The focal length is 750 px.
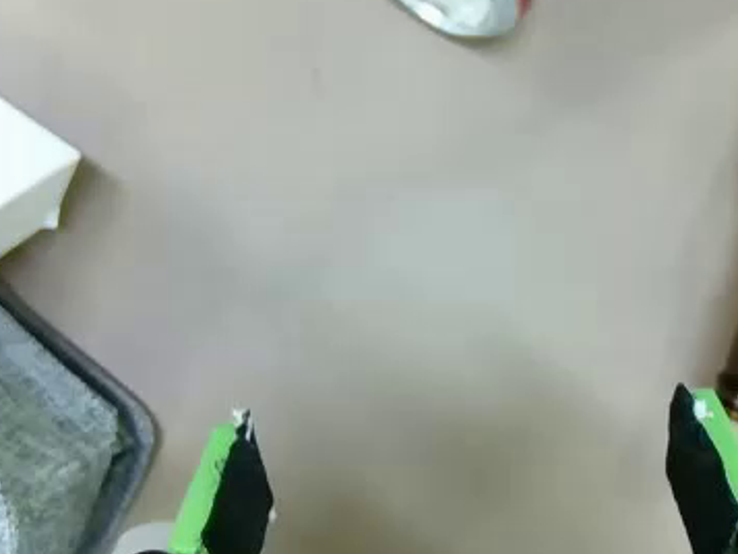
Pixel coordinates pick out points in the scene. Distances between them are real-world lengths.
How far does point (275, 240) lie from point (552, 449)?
4.67 inches

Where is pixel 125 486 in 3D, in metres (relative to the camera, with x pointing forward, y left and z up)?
(0.237, 0.082, -0.070)

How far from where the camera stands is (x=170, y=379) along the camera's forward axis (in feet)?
0.81

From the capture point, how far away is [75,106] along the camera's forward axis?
9.97 inches

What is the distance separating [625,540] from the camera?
0.818 feet

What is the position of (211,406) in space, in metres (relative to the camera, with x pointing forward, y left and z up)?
(0.248, 0.053, -0.043)

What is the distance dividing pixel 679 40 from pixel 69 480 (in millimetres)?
257

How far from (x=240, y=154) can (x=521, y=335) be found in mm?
114

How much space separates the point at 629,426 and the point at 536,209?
8.4 centimetres

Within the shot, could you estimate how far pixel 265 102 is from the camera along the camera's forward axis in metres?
0.26

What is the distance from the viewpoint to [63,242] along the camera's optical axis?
0.821 feet

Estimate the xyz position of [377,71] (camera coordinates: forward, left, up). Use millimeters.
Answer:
(257, -2, 72)

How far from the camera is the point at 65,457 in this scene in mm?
188

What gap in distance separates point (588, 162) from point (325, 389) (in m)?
0.12

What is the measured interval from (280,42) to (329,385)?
0.12 metres

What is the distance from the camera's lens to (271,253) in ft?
0.83

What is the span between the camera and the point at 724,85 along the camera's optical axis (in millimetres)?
261

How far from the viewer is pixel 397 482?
0.25 meters
